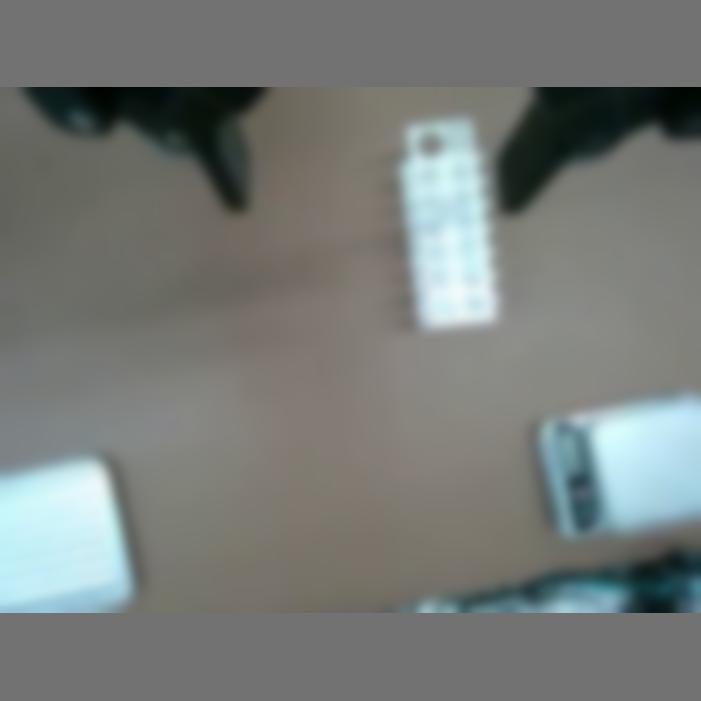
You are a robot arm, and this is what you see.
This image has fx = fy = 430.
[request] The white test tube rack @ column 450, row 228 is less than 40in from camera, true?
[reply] Yes.
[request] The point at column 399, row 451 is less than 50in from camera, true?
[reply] Yes.
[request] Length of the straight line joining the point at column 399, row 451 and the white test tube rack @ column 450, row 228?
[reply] About 11.3in.
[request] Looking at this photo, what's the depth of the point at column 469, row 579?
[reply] About 21.7in.
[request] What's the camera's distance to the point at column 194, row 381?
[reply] About 22.4in.
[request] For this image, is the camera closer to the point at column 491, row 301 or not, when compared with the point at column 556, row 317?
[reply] Yes.
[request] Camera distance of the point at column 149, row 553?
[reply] About 22.3in.
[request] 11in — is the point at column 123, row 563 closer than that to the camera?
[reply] No.
